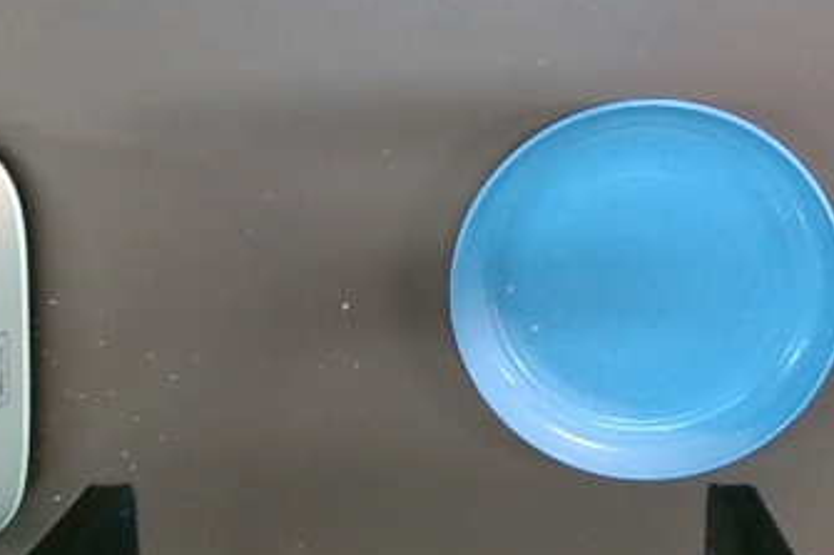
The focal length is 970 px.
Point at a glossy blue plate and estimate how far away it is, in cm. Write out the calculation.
Location: (653, 265)
Edge pixels: (649, 100), (649, 479)
Span in pixels = 479 - 100 = 379 px
Physical span ≈ 19.7 cm
Distance = focal length · physical span / span in pixels = 970 · 19.7 / 379 = 50.4 cm
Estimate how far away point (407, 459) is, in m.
0.523
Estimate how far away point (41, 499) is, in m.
0.531
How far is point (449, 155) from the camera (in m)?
0.495
